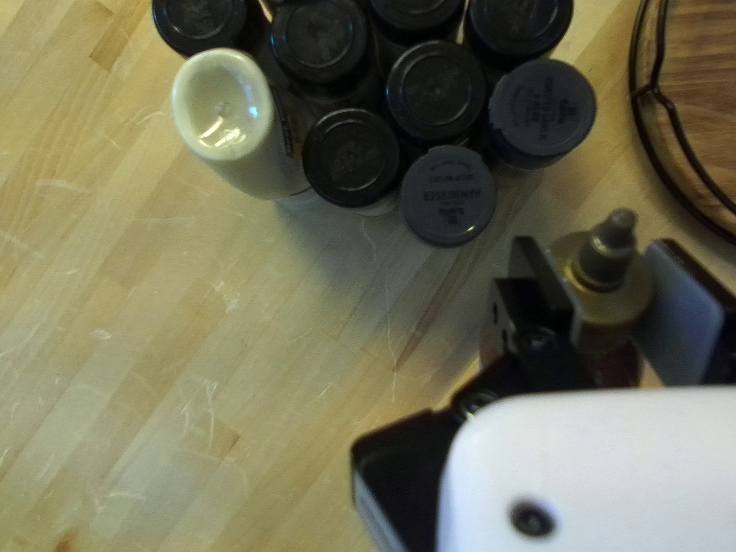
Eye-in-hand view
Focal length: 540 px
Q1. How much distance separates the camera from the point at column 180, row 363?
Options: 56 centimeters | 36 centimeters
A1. 36 centimeters

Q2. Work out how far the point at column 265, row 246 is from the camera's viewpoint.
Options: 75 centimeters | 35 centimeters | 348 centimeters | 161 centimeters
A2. 35 centimeters

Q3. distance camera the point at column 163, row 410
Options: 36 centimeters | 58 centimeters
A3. 36 centimeters

